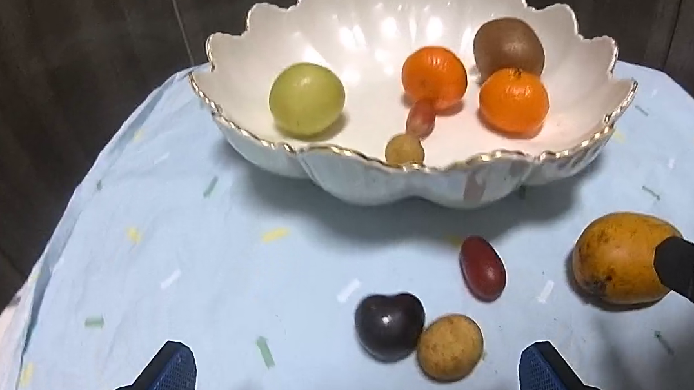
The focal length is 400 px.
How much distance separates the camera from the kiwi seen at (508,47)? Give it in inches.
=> 10in
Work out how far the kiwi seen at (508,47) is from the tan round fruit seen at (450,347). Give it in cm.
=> 22cm
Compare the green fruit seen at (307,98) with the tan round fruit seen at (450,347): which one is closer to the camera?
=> the tan round fruit
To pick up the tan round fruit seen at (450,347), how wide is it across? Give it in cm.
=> 3cm
